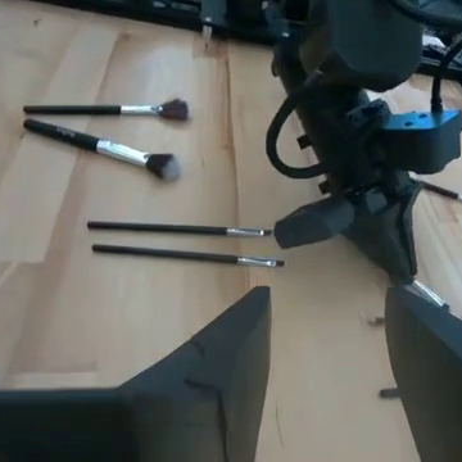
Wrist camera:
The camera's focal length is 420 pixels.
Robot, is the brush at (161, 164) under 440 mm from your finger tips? Yep
